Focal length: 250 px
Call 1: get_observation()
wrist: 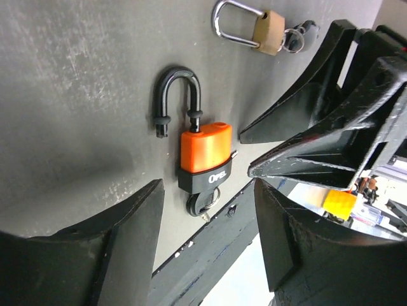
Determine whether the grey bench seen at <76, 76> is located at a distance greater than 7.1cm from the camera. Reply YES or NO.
YES
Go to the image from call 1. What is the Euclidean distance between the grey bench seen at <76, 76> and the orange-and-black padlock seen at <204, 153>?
roughly 8.9cm
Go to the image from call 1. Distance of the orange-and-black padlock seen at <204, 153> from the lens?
roughly 16.8cm
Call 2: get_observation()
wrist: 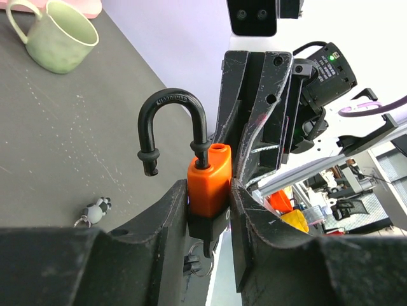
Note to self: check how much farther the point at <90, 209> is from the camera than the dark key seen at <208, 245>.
roughly 21.1cm
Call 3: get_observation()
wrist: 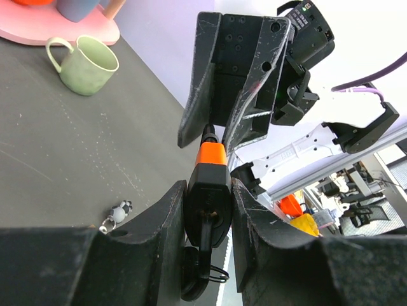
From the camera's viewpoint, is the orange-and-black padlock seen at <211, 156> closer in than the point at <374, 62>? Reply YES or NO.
YES
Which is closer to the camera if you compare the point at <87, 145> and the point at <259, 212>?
the point at <259, 212>
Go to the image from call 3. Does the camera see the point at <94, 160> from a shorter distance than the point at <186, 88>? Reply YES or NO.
YES
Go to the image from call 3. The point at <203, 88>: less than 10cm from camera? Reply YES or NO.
NO
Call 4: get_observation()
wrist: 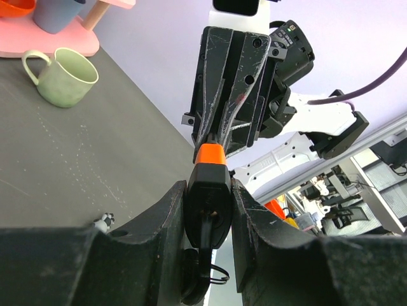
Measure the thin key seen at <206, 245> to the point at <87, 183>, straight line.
roughly 41.7cm
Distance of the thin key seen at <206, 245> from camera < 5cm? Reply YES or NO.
NO
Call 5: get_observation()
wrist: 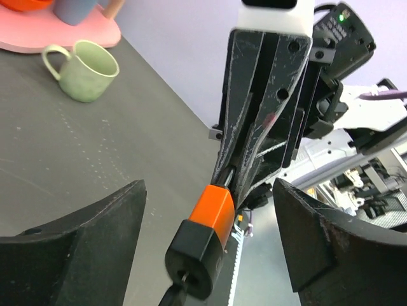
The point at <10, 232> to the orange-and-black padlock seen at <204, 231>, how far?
roughly 32.7cm
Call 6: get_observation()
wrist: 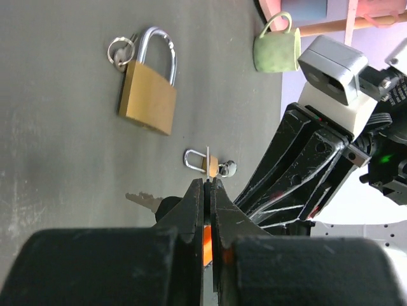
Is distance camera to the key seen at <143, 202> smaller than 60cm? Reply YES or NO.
YES
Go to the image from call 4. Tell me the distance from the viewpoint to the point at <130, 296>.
roughly 5.1cm
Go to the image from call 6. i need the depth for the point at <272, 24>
roughly 59.3cm
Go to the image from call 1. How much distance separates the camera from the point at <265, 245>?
roughly 11.9cm
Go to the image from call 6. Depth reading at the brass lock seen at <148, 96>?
roughly 22.3cm
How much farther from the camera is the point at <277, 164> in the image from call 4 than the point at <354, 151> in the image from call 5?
8.8cm
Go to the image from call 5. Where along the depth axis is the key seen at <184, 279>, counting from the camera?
roughly 10.6cm
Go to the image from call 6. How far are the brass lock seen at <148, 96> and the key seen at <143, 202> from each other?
roughly 10.5cm
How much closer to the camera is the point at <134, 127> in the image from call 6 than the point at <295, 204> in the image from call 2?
79.2cm
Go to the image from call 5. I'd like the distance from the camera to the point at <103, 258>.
roughly 9.2cm
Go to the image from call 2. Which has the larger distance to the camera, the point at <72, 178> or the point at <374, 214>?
the point at <374, 214>
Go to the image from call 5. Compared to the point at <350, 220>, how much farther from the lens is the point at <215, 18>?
roughly 63.0cm
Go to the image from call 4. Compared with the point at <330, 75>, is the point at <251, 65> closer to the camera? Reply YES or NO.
YES
